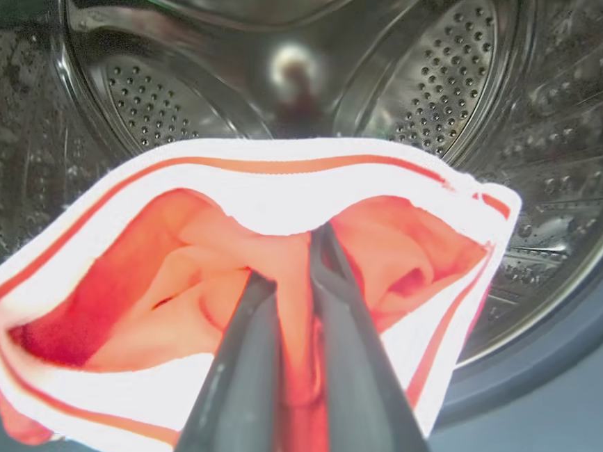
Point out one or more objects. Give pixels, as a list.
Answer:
- washing machine (455, 56)

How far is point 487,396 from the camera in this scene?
203 millimetres

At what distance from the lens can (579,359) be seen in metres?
0.166

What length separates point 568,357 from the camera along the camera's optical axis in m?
0.172

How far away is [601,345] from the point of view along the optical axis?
157 millimetres

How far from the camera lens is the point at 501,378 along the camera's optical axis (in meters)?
0.201

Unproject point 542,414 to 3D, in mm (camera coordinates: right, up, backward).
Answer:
(124, -98, -173)

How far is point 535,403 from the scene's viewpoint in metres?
0.179

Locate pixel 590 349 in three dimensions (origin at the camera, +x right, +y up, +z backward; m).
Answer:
(0.141, -0.061, -0.162)

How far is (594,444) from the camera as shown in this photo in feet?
0.484

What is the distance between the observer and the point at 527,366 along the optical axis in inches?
7.55
